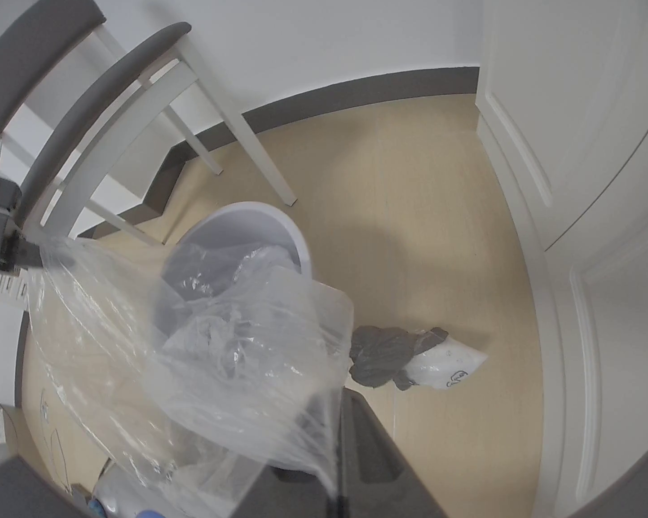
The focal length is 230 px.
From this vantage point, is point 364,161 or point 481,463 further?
point 364,161

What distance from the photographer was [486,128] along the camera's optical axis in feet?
1.411

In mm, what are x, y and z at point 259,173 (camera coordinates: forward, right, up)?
(678, -198, 263)

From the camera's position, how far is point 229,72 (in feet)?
1.870

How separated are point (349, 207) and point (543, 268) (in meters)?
0.399

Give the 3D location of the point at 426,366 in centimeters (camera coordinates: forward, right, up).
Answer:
(28.2, 14.2, -14.8)

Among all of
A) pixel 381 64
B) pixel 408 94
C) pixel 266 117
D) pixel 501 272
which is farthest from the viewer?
pixel 266 117

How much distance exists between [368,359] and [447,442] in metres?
0.216

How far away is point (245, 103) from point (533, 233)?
86.3 cm

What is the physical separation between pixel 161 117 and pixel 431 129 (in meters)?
0.927

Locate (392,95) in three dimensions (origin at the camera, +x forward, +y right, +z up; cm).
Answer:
(62.6, 21.0, 51.7)

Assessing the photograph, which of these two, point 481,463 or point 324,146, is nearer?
point 481,463

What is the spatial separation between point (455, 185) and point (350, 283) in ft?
1.054

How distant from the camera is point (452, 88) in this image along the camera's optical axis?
1.854 feet

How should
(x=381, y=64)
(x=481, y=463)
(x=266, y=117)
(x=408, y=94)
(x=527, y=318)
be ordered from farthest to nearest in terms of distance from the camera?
1. (x=266, y=117)
2. (x=408, y=94)
3. (x=381, y=64)
4. (x=527, y=318)
5. (x=481, y=463)

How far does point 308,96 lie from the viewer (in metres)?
0.654

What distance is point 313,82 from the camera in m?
0.615

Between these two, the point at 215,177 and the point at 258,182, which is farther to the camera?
the point at 215,177

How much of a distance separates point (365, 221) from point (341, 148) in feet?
0.858

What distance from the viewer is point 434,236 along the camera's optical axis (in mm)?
429

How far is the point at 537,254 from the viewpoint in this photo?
0.295m

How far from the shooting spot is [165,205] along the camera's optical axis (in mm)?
799

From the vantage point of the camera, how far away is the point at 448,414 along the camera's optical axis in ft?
0.975
